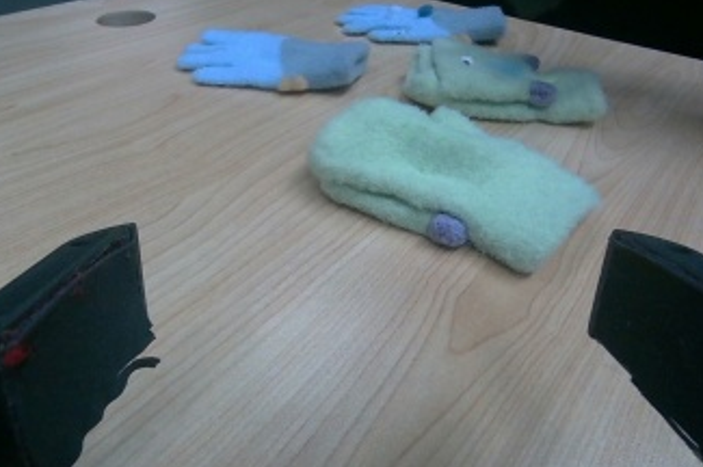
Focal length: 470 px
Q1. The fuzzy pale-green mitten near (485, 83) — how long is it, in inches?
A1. 4.5 in.

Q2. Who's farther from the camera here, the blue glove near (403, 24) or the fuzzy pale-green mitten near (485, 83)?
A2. The blue glove.

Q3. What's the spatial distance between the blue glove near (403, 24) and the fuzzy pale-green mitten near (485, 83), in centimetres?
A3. 14.8 cm.

